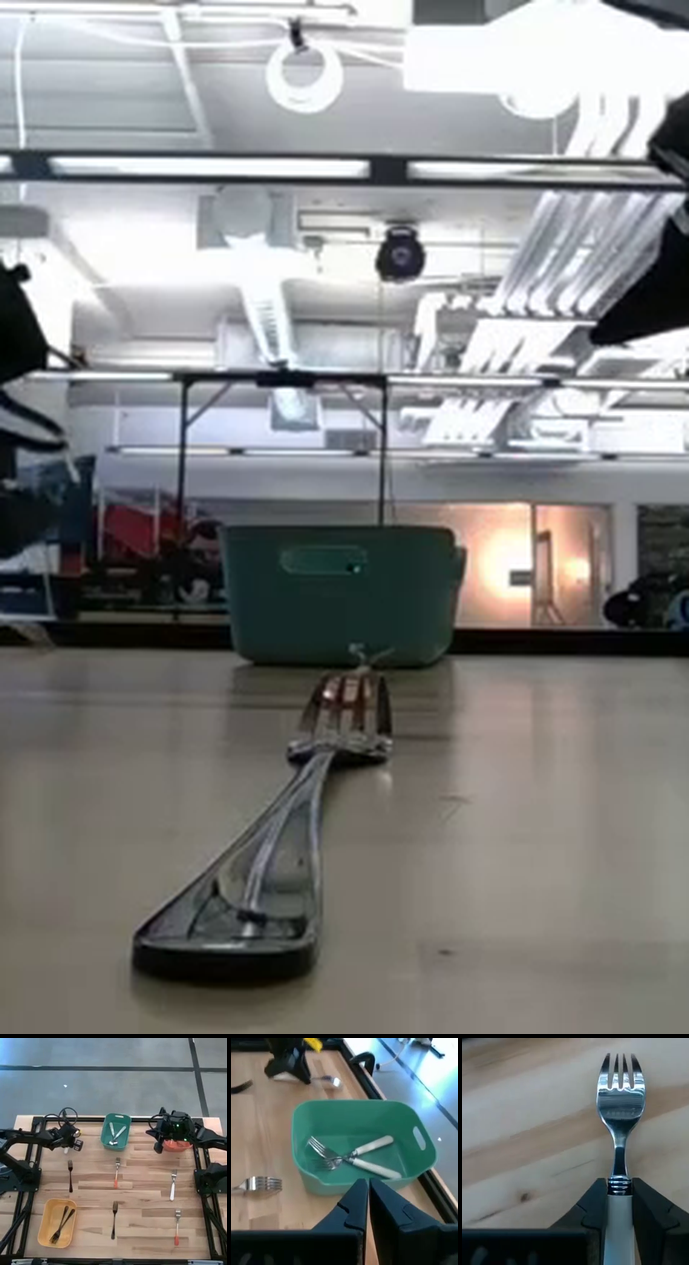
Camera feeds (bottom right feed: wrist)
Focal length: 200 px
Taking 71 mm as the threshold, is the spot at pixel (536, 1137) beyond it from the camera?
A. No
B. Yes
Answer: B
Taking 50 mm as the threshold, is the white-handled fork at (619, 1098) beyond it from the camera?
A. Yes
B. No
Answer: A
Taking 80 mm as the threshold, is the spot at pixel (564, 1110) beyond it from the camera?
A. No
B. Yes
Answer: B
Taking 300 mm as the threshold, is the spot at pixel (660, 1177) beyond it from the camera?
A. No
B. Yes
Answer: A
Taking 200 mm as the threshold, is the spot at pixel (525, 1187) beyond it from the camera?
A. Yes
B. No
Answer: B
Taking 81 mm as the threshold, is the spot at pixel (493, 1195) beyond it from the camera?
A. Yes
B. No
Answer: A
